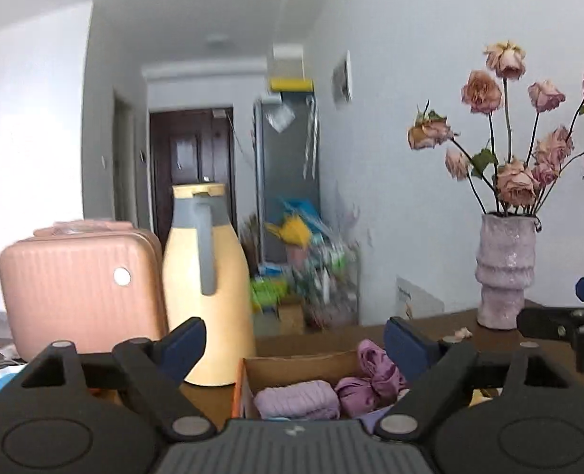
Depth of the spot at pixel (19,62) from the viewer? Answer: Its depth is about 2099 millimetres.
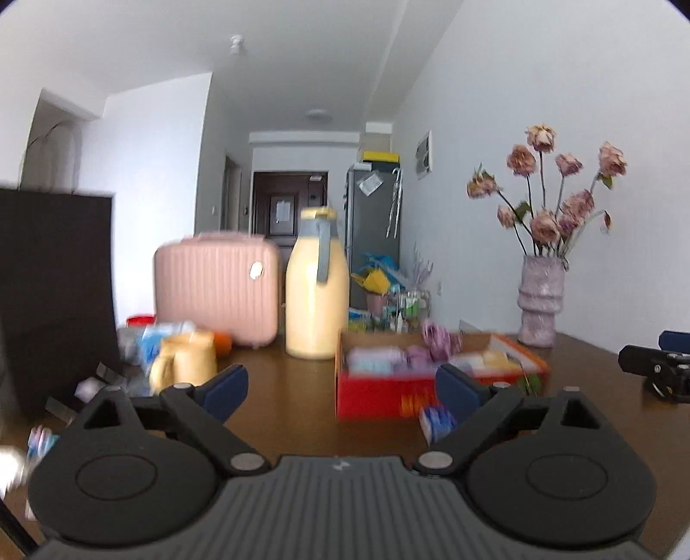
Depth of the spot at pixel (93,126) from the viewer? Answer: Its depth is about 2410 millimetres.
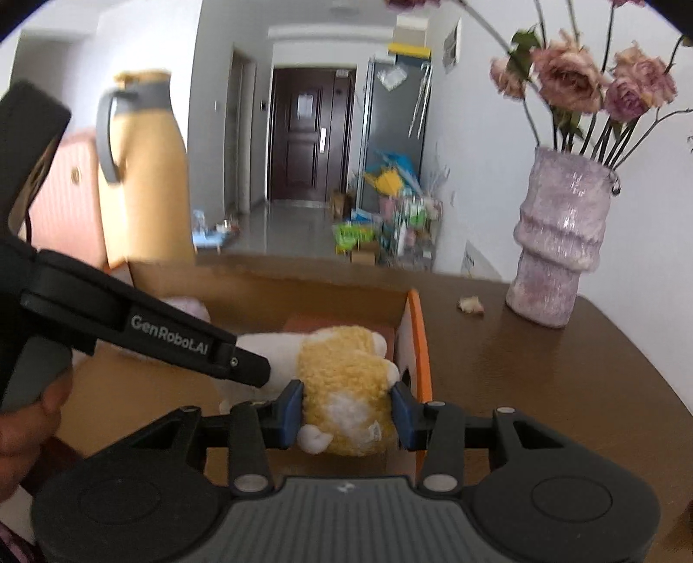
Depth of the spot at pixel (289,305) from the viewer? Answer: Its depth is about 306 millimetres.
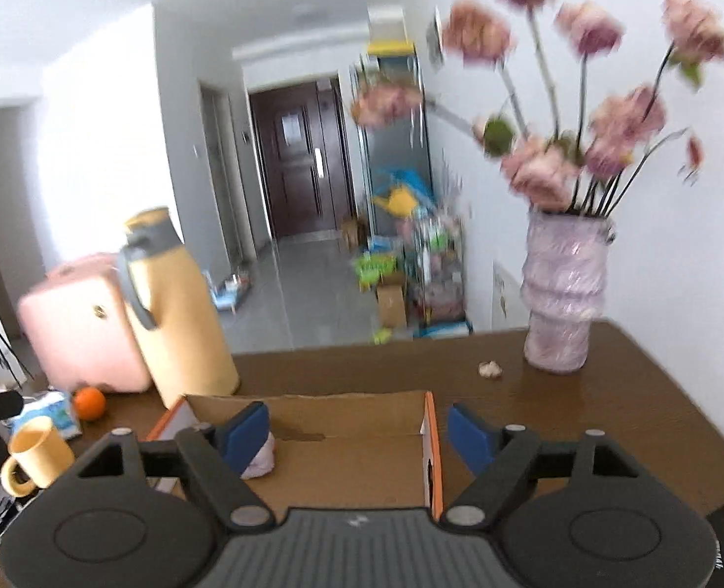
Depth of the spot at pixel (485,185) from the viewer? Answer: Its depth is about 1516 millimetres.
